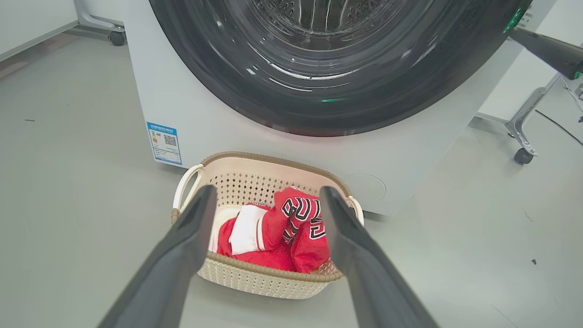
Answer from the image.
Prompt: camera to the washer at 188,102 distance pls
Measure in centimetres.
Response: Around 43.4 cm.

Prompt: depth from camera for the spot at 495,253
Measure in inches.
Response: Approximately 22.3 in.

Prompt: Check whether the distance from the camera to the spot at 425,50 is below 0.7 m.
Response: yes

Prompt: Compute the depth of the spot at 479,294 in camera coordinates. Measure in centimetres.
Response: 49.1 cm or so.

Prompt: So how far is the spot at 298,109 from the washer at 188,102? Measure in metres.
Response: Around 0.194 m, point to point.

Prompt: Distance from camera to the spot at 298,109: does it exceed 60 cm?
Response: no

